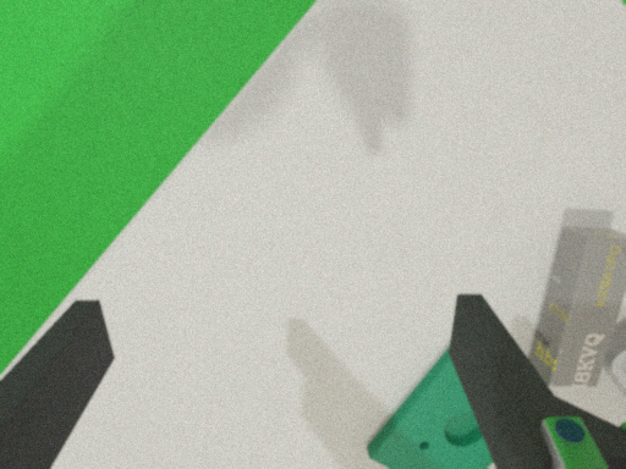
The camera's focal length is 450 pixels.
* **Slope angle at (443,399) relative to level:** 0°
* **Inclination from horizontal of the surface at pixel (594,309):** 0°
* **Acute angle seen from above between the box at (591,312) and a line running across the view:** 85°
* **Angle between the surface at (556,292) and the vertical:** 0°
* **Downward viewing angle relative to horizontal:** 72°
